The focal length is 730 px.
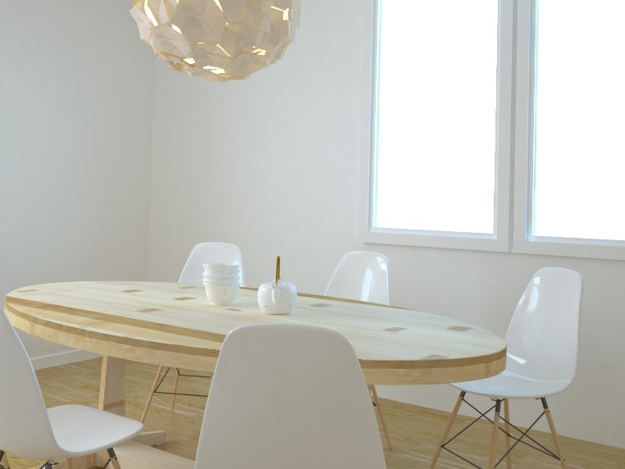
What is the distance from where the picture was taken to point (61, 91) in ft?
15.7

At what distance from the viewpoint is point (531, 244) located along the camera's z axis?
372 centimetres

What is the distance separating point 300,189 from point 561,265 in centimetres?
170

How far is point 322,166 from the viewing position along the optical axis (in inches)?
178

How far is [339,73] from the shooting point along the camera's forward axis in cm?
443

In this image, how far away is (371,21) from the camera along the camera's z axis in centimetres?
423

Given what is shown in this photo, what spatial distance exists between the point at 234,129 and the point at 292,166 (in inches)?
22.3

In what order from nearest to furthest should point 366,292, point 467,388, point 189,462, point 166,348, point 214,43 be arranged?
point 166,348 < point 214,43 < point 467,388 < point 189,462 < point 366,292

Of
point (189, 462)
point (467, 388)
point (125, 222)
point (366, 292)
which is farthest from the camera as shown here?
point (125, 222)

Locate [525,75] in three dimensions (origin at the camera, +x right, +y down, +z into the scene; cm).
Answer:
(110, -82, 370)

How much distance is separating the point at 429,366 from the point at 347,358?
57cm

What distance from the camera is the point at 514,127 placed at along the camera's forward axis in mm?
3800

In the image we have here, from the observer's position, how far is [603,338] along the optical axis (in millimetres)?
3576

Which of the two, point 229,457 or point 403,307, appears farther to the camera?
point 403,307

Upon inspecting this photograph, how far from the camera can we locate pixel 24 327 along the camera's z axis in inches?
102

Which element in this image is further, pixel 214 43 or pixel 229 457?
pixel 214 43

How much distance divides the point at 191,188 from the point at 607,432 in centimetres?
308

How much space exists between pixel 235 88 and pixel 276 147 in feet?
1.84

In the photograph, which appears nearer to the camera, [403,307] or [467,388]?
[467,388]

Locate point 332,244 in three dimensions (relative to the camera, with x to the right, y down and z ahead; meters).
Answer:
(0.12, 0.06, 4.50)

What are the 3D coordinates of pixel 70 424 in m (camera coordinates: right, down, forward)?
(-0.73, 0.57, 2.25)

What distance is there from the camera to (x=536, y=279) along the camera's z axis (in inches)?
119

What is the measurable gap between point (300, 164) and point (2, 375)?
2.95 m
